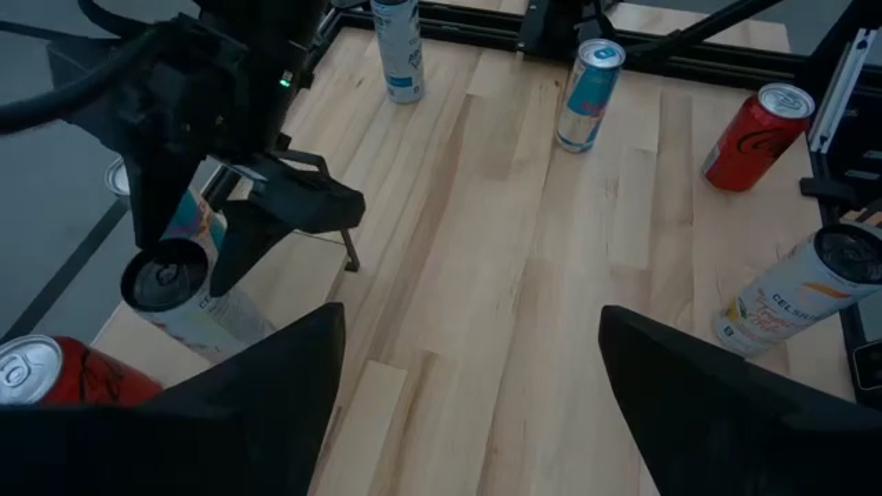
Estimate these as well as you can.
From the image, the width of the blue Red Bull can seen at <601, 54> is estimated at 5.1 cm.
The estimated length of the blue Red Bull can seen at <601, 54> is 14.1 cm.
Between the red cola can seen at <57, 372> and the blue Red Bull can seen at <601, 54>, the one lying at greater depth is the blue Red Bull can.
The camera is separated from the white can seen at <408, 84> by 63.0 cm.
